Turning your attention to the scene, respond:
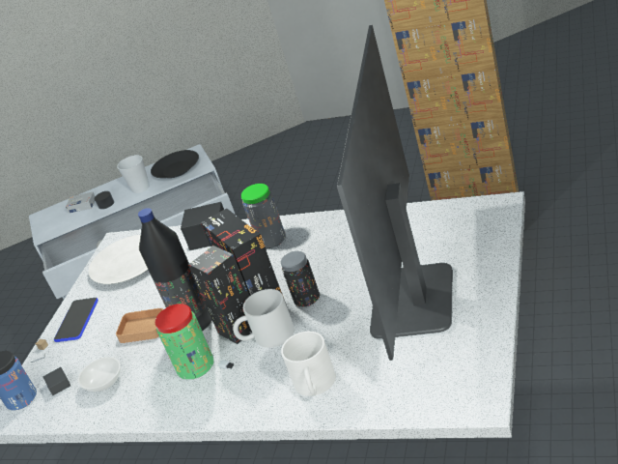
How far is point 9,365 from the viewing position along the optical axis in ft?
6.397

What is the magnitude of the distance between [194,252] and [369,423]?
810 mm

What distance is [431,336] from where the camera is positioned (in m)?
1.840

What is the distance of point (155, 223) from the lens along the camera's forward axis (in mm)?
1928

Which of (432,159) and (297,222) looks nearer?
(297,222)

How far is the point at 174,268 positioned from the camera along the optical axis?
1.957 metres

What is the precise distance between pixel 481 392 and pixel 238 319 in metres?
0.535

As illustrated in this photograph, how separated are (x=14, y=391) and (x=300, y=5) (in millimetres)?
2671

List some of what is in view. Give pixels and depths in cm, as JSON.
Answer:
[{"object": "phone", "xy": [76, 320], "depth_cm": 221.0}, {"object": "jar", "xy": [264, 215], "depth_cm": 219.3}]

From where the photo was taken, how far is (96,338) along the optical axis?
2.142m

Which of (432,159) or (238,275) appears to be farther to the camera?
(432,159)

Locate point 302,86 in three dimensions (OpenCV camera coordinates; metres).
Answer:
(-0.030, -0.703, 4.436)

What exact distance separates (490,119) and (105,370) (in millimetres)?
1666

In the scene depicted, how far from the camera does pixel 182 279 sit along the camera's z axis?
1.980 meters

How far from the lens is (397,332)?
73.36 inches

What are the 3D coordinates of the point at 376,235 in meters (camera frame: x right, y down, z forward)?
(0.120, 0.006, 1.639)

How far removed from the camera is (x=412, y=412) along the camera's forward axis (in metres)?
1.688

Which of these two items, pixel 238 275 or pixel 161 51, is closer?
pixel 238 275
